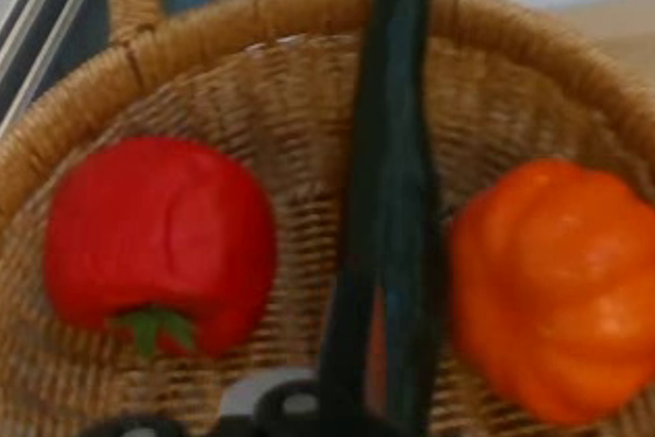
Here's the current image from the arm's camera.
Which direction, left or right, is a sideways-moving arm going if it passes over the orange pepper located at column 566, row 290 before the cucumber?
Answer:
left
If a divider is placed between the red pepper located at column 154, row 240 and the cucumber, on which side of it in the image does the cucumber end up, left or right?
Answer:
right
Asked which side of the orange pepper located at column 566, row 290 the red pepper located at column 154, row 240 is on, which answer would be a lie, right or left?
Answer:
right
